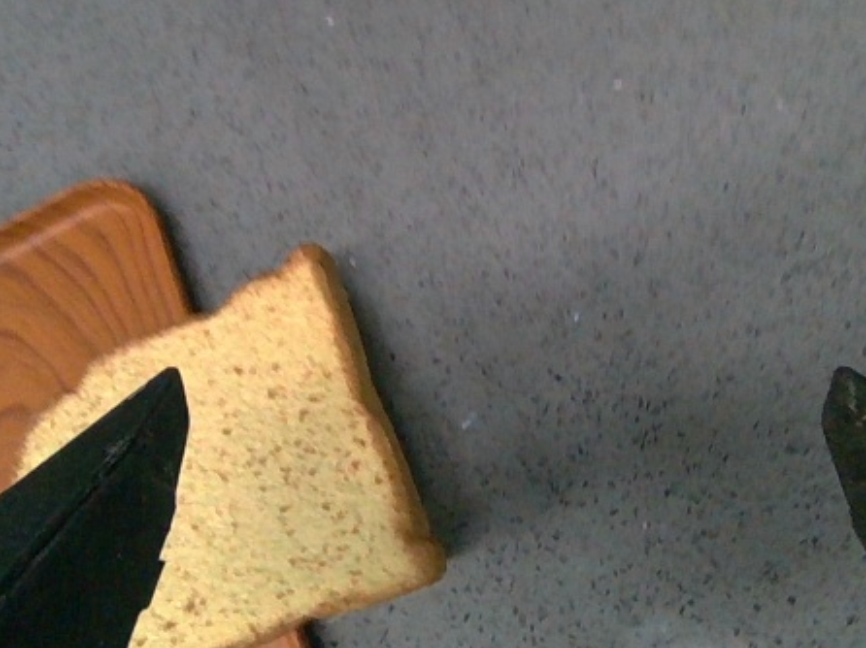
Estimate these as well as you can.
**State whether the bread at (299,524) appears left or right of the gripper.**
The bread at (299,524)? left.

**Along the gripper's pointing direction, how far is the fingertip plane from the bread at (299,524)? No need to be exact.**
About 0.08 m along the axis.

